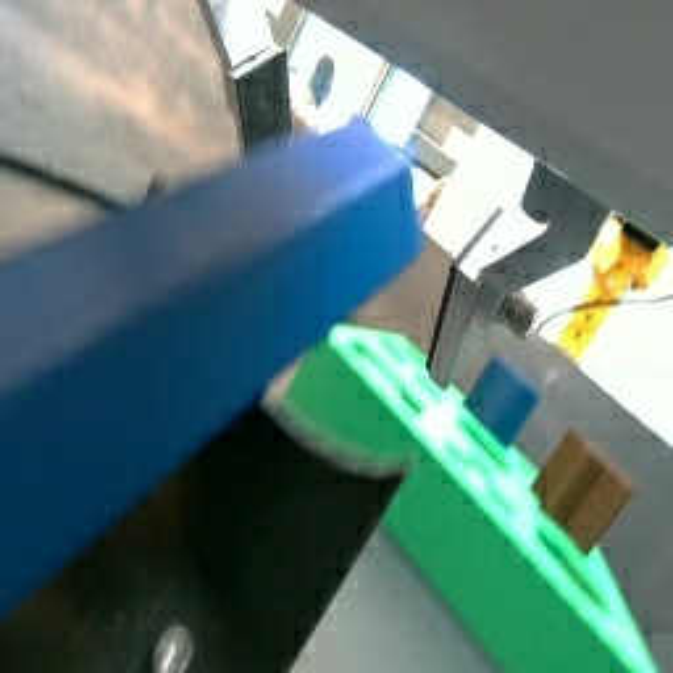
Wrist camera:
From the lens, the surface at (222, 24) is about 141 millimeters away.
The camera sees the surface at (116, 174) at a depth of 332 millimeters.
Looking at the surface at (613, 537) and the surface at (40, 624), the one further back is the surface at (613, 537).
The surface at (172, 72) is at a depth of 406 millimeters.
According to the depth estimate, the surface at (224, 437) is 130 millimeters from the camera.
